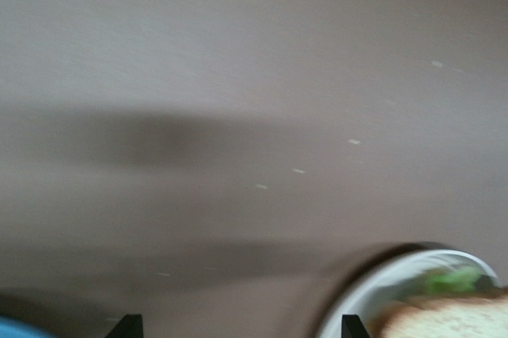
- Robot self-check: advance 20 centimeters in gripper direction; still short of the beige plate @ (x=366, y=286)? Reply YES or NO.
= NO
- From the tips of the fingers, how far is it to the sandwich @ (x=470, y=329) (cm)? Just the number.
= 20.5
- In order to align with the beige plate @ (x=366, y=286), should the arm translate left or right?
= right
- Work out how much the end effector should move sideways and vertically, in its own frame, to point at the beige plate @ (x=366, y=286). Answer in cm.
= right: 9.6 / down: 2.6
